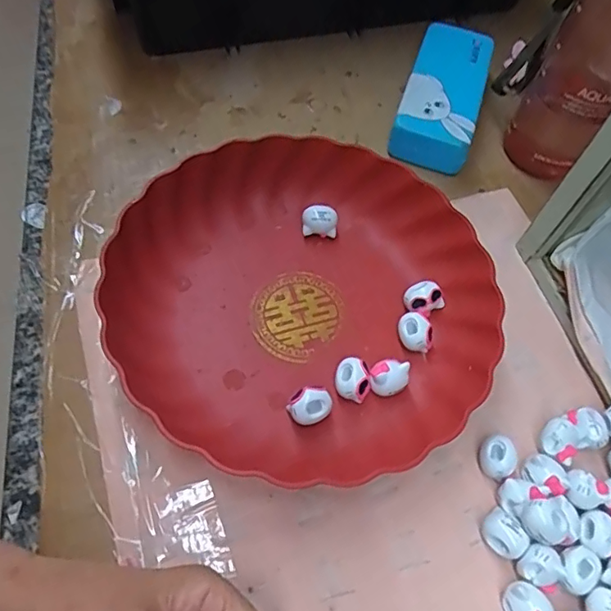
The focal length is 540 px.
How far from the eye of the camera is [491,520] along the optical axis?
305 millimetres

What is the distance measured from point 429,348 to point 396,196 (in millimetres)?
120

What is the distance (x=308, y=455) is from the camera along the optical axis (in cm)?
32.0

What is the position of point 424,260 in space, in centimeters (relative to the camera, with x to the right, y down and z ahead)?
(8.9, -3.3, 40.1)

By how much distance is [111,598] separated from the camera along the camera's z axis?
22.8cm

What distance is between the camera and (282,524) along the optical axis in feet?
0.999

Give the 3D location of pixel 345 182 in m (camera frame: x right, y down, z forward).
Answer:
(0.031, -0.095, 0.414)

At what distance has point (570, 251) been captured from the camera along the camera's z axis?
390 millimetres

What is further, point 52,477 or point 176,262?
point 176,262

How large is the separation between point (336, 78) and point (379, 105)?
5.7cm

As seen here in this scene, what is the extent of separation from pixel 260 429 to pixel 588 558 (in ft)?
0.644

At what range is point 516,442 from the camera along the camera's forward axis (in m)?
0.346

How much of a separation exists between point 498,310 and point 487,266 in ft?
0.109

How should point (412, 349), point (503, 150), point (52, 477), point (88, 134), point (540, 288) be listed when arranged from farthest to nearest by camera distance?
point (503, 150), point (88, 134), point (540, 288), point (412, 349), point (52, 477)

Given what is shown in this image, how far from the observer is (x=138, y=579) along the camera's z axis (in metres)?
0.240

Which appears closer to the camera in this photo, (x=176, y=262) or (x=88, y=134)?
(x=176, y=262)

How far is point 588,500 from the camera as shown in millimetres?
313

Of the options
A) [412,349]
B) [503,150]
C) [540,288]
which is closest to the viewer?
[412,349]

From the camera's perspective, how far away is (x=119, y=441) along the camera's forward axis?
321 millimetres

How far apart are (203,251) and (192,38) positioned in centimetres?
25.6

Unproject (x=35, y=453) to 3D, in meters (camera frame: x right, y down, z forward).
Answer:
(-0.160, 0.088, 0.318)

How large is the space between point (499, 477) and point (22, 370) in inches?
11.89

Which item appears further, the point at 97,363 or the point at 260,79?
the point at 260,79
